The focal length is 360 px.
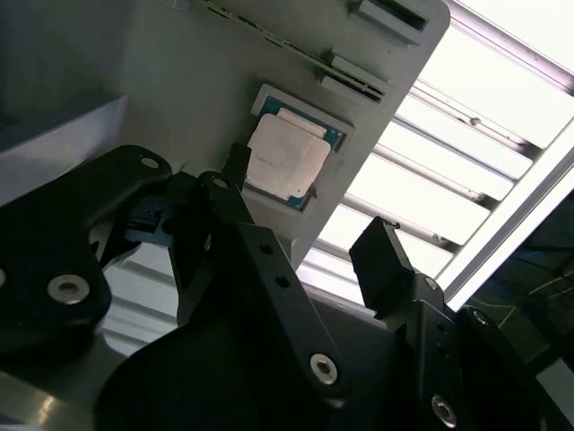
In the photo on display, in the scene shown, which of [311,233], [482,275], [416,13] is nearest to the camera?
[416,13]

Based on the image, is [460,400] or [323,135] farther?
[323,135]

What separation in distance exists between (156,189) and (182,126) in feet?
0.391

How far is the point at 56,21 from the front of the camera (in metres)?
0.183

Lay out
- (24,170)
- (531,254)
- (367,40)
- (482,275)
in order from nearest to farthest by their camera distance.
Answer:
(24,170), (367,40), (482,275), (531,254)

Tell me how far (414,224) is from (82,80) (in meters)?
0.224

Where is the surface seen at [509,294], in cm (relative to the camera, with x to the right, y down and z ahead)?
(83.8, 30.4, 131.4)

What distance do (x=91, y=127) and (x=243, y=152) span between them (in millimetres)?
90

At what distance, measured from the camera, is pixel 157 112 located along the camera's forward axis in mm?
205

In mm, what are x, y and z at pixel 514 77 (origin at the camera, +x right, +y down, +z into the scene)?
(130, -78, 200)

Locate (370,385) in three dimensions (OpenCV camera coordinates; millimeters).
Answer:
(17, 35, 71)

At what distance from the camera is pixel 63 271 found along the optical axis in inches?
2.40

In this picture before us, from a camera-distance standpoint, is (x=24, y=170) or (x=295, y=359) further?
(x=24, y=170)

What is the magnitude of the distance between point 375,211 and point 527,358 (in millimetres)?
1710

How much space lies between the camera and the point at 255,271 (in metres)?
0.077

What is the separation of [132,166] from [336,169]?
0.471ft

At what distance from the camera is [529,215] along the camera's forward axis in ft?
0.787

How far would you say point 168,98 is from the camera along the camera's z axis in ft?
0.659

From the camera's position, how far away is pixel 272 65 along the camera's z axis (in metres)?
0.192

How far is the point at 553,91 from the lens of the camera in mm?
203

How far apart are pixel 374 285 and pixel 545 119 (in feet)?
0.557

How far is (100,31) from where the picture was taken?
185 mm

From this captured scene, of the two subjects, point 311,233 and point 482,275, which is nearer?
point 311,233
